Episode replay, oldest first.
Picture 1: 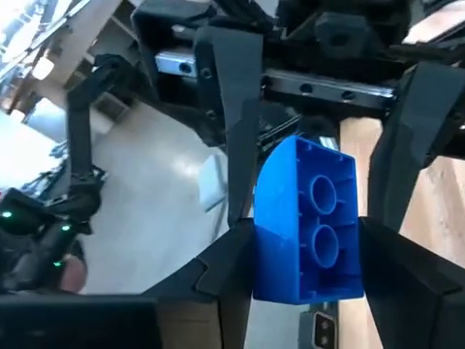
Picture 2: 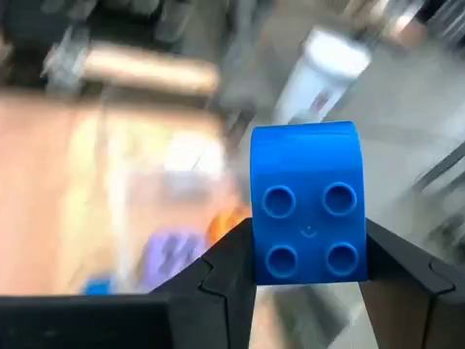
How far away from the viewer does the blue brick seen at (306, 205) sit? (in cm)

Approx. 8.6 centimetres.

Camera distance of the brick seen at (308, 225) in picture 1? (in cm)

Approx. 9.5 centimetres.

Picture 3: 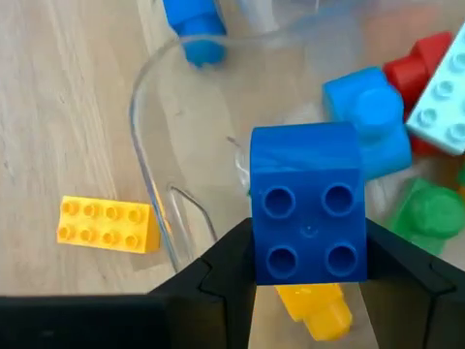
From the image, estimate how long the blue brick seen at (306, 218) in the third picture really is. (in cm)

Approx. 4.5 centimetres.

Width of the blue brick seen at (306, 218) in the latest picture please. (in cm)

Approx. 3.1 centimetres.

